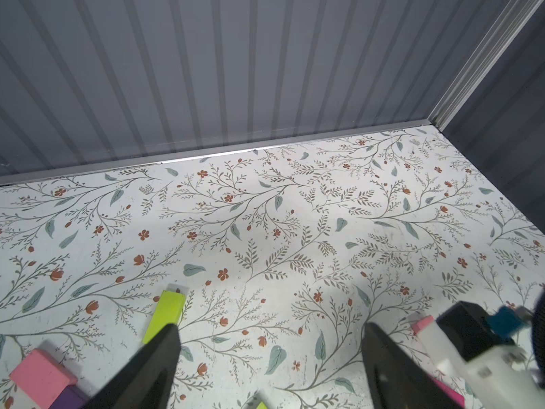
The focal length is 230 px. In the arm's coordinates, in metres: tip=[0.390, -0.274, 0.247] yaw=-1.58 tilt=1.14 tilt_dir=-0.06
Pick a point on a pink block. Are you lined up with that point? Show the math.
Pink block: pixel (43, 375)
Going straight down, the gripper lands at: (247, 374)
Offset right in the image ~ -0.221 m
Offset up in the image ~ -0.003 m
Image right, in the arm's axes = (cos(yaw), sin(yaw)) = (cos(-1.58), sin(-1.58)) = (-0.009, -1.000)
Image up, in the arm's axes = (-sin(yaw), cos(yaw)) = (1.000, -0.009)
Move = offset right * image right + offset up * image up = -0.221 * (-0.009, -1.000) + (-0.003) * (1.000, -0.009) = (-0.001, 0.221) m
Goal = tip + move = (0.390, -0.274) + (-0.001, 0.221) = (0.389, -0.053) m
Length of the move = sqrt((-0.001)**2 + 0.221**2) = 0.221 m
Lined up (within 0.02 m)? 0.221 >= 0.02, so no
